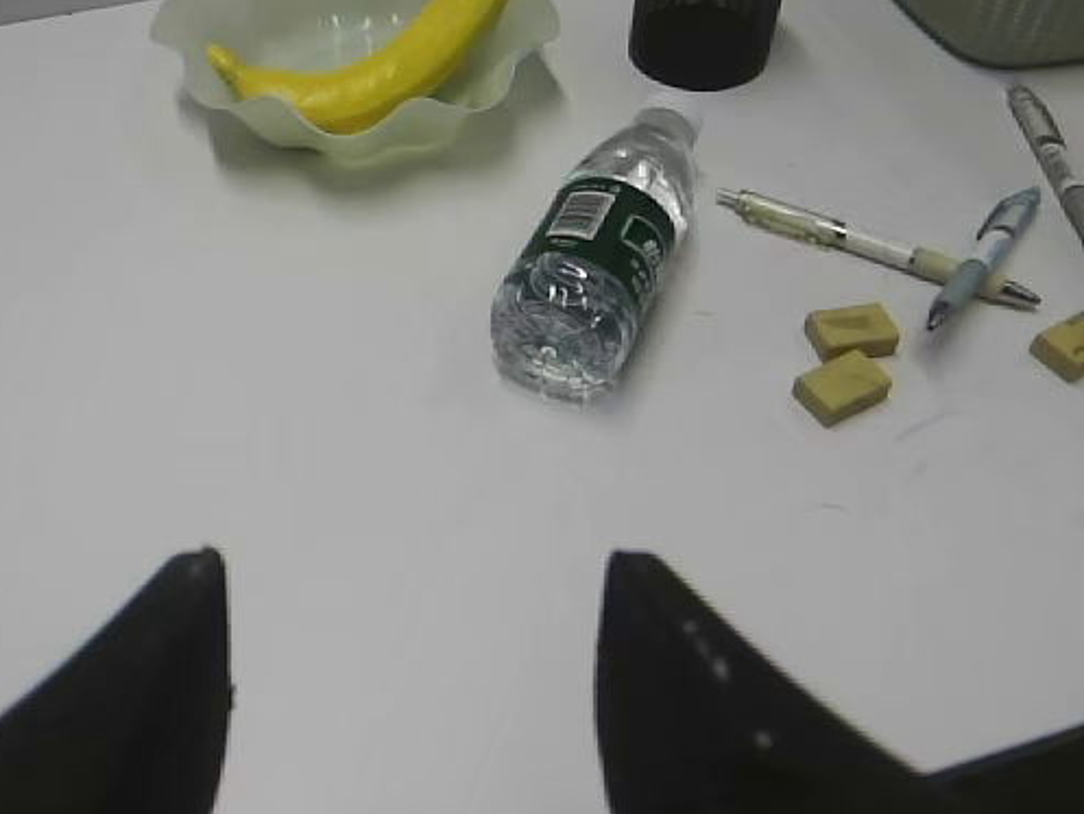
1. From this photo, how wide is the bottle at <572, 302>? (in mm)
55 millimeters.
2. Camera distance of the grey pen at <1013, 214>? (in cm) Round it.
49 centimeters.
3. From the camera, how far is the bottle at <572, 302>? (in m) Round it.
0.42 meters.
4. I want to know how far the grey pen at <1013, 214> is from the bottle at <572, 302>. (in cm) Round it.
23 centimeters.
